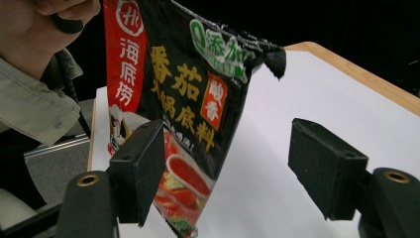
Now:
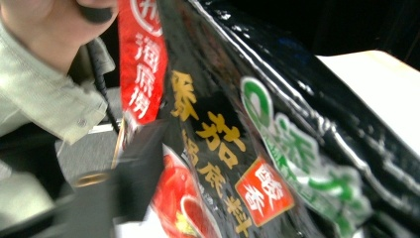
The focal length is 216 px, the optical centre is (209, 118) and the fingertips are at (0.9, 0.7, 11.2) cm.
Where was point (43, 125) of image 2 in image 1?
[21, 130]
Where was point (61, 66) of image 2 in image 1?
[36, 73]
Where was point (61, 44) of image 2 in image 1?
[38, 52]
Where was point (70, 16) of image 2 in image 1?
[48, 29]
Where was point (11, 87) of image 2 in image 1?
out of view
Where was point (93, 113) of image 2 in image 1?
[68, 114]
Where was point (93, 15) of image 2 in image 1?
[68, 27]
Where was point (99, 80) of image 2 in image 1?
[69, 85]
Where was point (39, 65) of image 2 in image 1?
[16, 72]
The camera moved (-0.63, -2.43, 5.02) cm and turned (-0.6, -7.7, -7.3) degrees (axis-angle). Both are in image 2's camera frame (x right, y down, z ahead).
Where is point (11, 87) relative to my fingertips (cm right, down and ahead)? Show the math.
Match in image 1: out of view, so can't triangulate
Depth by eye ≈ 23.0 cm
Right of the camera ≈ -21.3 cm
Down from the camera ≈ -3.3 cm
From the fingertips = (right, down, depth) - fingertips = (-21.3, -3.3, 23.0) - (0.9, 0.7, 11.2) = (-22.2, -4.0, 11.8) cm
Between the fingers? no
